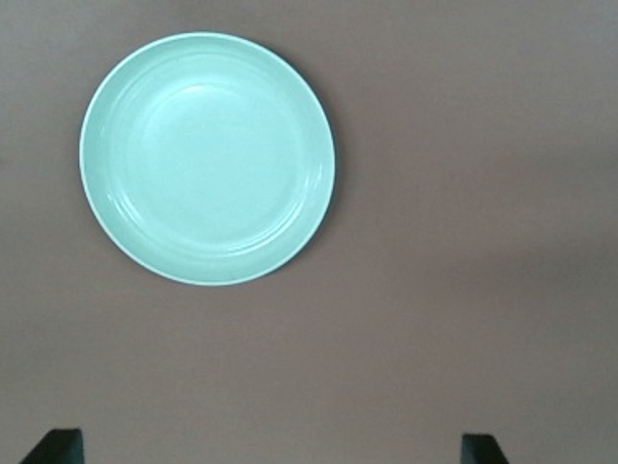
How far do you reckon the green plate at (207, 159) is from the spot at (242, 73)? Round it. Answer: 0.07 m
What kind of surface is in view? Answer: It is a plain, smooth, grey-brown surface.
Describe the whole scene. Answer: A round, shiny, pale green plate sits on a plain grey-brown surface, toward the upper left. The plate is empty, and the rest of the surface is clear. Two dark gripper tips show at the bottom edge of the photo.
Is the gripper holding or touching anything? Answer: No, nothing.
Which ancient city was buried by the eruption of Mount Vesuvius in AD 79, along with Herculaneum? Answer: The city of Pompeii was buried by that eruption.
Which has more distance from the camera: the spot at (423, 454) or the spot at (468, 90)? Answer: the spot at (423, 454)
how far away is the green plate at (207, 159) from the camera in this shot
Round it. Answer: 0.52 m
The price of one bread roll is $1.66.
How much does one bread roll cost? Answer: One bread roll costs $1.66.
